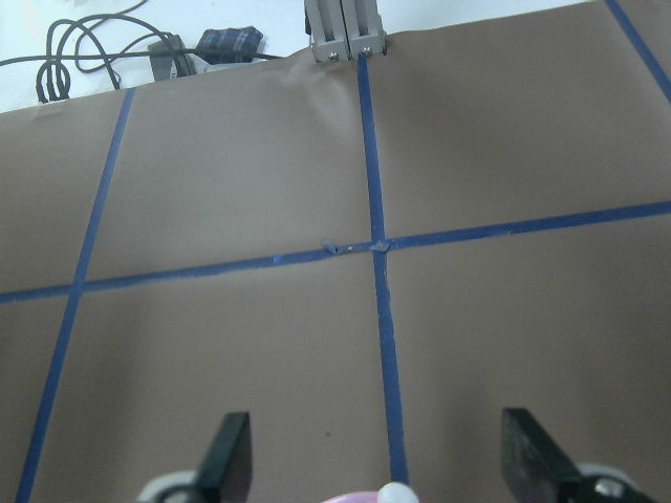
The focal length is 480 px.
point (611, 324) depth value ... 29.9 cm
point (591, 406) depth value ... 27.8 cm
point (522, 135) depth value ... 38.5 cm
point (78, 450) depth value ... 32.1 cm
